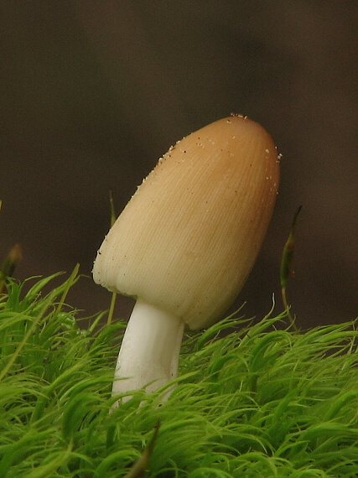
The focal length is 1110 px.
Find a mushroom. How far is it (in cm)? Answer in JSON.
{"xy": [189, 243], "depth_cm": 13.3}
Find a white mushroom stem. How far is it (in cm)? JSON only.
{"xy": [148, 350], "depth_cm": 13.7}
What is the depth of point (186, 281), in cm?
13.3
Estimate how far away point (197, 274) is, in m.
0.133
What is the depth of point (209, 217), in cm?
13.3
